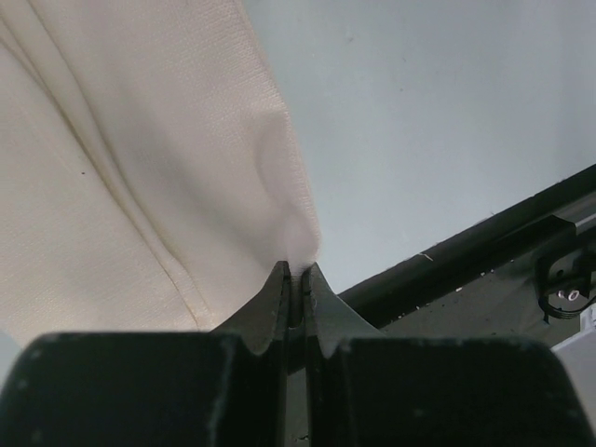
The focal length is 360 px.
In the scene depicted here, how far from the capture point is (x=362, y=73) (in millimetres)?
179

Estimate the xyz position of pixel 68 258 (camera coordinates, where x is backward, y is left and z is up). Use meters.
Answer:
(-0.171, 0.110, -0.015)

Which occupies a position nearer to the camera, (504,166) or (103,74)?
(103,74)

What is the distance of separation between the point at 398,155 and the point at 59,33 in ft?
0.54

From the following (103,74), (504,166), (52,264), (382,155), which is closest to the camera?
(103,74)

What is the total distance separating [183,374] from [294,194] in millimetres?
136

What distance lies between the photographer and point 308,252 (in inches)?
5.95

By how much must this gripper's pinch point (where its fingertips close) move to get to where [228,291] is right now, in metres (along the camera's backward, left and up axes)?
(-0.043, 0.037, -0.016)

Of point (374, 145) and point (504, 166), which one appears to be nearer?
point (374, 145)

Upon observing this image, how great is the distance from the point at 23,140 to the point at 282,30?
11.9cm

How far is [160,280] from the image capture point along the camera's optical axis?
0.603ft

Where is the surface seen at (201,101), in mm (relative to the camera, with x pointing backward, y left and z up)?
(-159, 44, 55)

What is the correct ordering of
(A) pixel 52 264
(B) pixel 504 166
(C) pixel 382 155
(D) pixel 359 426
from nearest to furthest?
(D) pixel 359 426, (A) pixel 52 264, (C) pixel 382 155, (B) pixel 504 166

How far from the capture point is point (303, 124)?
181 millimetres

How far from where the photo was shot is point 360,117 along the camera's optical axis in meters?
0.19

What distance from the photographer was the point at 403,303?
25.8cm

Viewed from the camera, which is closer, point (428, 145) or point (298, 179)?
point (298, 179)

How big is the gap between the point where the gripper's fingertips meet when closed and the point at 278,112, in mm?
71

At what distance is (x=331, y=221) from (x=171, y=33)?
0.12 m

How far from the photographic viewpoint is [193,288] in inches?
7.44

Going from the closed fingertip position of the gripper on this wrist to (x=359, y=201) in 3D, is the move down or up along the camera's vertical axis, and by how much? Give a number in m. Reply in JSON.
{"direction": "up", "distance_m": 0.032}

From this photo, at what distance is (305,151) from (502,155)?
0.13 meters

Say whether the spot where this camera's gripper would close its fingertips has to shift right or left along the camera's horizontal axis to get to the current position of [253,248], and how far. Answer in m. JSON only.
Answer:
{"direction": "left", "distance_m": 0.022}

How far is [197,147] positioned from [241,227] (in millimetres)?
43

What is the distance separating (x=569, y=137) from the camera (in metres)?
0.23

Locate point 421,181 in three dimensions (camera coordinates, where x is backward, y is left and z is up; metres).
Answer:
(-0.215, -0.071, 0.027)

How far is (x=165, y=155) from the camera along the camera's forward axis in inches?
6.49
